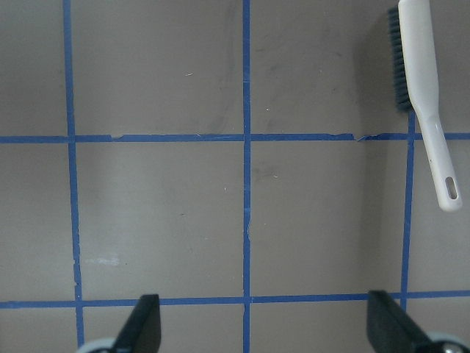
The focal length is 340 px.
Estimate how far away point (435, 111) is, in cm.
43.3
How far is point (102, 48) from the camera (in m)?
0.461
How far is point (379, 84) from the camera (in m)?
0.481
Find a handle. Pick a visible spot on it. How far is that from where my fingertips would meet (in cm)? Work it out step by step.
Where the fingertips would meet: at (261, 300), depth ~ 16.0 cm
Handle: at (449, 198), depth ~ 41.1 cm
Forward = object depth - fingertip depth = 41.1 - 16.0 = 25.1 cm
Right of the fingertips ~ 24.7 cm
Down from the fingertips ~ -3.3 cm
Total distance = sqrt(forward**2 + right**2 + down**2) = sqrt(25.1**2 + 24.7**2 + (-3.3)**2) = 35.4 cm
